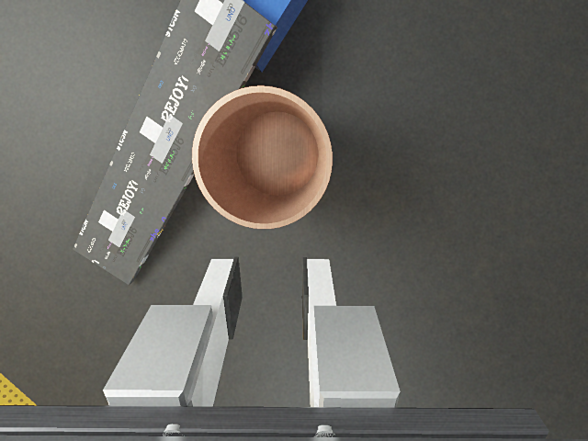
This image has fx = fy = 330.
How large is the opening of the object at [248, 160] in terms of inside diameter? 7.2 centimetres
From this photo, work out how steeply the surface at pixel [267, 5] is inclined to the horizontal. 0°
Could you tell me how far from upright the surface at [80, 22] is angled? 90°
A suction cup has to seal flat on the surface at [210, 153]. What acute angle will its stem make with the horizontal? 1°
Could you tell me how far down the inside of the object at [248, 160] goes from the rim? 9.6 centimetres
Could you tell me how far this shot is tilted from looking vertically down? 14°
